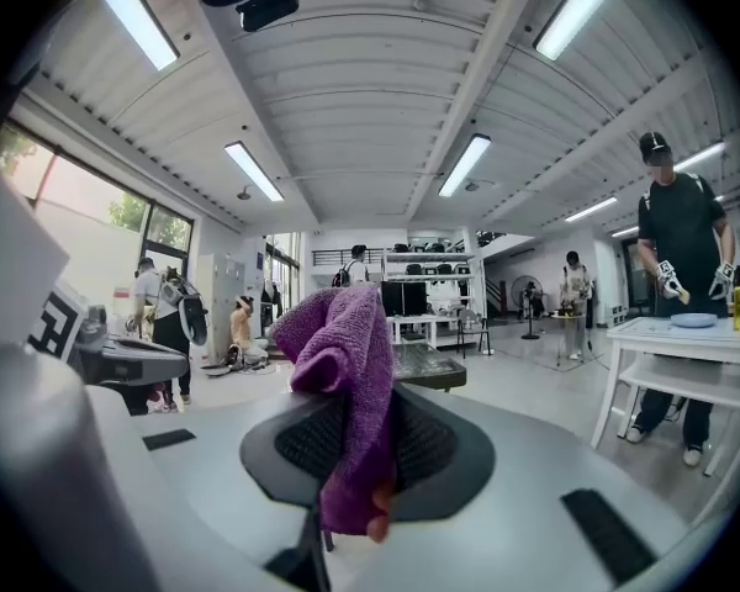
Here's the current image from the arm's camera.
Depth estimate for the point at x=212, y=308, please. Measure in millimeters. 2582 millimeters
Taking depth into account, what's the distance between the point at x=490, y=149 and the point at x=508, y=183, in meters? 1.046 meters
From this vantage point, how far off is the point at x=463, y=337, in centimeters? 303.3 centimeters
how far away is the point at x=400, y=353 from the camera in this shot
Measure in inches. 44.9 inches
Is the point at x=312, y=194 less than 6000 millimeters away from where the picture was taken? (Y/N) Y
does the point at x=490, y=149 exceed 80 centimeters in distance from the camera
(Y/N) Y
